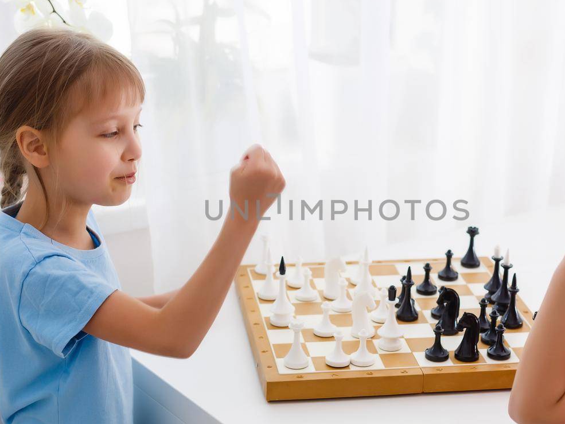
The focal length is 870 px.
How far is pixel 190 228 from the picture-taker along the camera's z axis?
5.34 feet

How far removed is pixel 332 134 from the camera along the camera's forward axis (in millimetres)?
1850

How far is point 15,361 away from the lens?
1060 millimetres

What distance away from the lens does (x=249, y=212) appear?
958 mm

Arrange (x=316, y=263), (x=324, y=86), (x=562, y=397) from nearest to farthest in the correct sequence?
(x=562, y=397) < (x=316, y=263) < (x=324, y=86)

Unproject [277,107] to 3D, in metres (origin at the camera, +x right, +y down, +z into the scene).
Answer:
(-0.01, -0.21, 1.71)

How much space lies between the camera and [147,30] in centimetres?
152

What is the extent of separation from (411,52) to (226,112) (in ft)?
1.71

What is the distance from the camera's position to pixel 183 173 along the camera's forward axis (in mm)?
1612

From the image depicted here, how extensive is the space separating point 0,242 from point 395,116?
3.71ft

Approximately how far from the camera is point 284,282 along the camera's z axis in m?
1.28

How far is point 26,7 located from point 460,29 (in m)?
1.11

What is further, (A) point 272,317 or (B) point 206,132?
(B) point 206,132

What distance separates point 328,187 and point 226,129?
0.33m

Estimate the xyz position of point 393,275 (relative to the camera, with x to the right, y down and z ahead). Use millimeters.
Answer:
(183, 104, 1423)

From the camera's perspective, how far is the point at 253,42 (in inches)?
65.4

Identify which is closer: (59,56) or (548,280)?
(59,56)

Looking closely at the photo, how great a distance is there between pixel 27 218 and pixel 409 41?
112 centimetres

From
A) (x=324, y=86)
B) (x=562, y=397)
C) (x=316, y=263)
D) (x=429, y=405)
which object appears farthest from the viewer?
(x=324, y=86)

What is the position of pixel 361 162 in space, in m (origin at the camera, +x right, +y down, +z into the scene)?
(0.17, -0.11, 1.86)

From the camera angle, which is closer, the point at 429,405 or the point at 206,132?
the point at 429,405

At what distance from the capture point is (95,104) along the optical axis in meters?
1.01

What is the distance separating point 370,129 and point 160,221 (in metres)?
0.51
